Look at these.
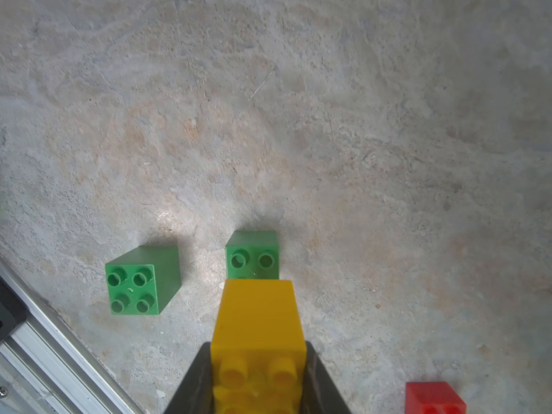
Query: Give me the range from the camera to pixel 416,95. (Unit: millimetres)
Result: In this image, the depth of pixel 416,95 is roughly 169 mm.
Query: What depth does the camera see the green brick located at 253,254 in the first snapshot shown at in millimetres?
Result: From where the picture was taken, the green brick located at 253,254 in the first snapshot shown is about 142 mm away.
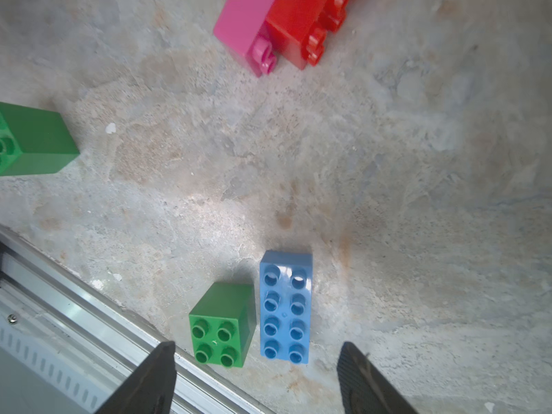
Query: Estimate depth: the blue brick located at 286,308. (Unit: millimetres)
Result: The photo places the blue brick located at 286,308 at a depth of 143 mm.
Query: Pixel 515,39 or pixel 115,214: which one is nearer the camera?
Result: When pixel 515,39 and pixel 115,214 are compared by distance to the camera, the closer is pixel 515,39.
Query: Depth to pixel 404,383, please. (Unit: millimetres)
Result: From where the picture was taken, pixel 404,383 is about 159 mm away.
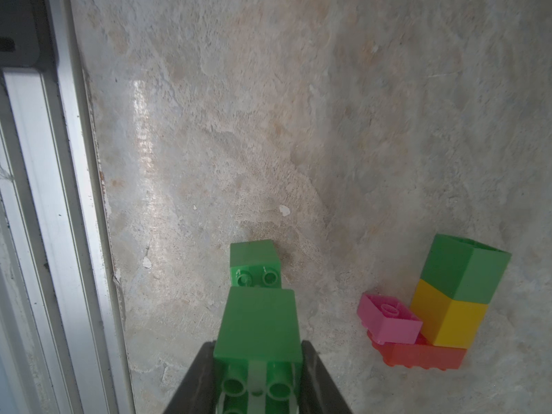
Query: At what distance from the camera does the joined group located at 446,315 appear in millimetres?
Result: In this image, the depth of the joined group located at 446,315 is roughly 183 mm.
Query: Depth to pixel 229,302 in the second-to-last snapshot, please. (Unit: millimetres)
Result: From the lens, pixel 229,302 in the second-to-last snapshot is about 144 mm away.
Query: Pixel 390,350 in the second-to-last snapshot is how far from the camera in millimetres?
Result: From where the picture was taken, pixel 390,350 in the second-to-last snapshot is about 157 mm away.
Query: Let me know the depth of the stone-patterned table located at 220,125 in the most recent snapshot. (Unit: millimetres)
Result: Along the camera's viewing axis, the stone-patterned table located at 220,125 in the most recent snapshot is 160 mm out.
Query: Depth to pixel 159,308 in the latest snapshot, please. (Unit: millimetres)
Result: Pixel 159,308 in the latest snapshot is at a depth of 177 mm.
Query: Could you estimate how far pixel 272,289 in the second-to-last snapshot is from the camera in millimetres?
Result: The photo places pixel 272,289 in the second-to-last snapshot at a depth of 141 mm.
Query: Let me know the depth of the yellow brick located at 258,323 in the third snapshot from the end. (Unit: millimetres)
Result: Along the camera's viewing axis, the yellow brick located at 258,323 in the third snapshot from the end is 83 mm out.
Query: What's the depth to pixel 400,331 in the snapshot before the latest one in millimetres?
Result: Pixel 400,331 in the snapshot before the latest one sits 153 mm from the camera.
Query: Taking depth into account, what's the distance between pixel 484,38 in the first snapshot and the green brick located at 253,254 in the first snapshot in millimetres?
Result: The estimated distance from the green brick located at 253,254 in the first snapshot to pixel 484,38 in the first snapshot is 198 mm.
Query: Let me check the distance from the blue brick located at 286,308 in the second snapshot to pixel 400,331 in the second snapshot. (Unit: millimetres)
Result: Pixel 400,331 in the second snapshot lies at a distance from the blue brick located at 286,308 in the second snapshot of about 75 mm.
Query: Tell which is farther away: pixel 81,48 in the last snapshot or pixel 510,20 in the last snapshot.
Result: Of pixel 81,48 in the last snapshot and pixel 510,20 in the last snapshot, the one sitting further away is pixel 510,20 in the last snapshot.
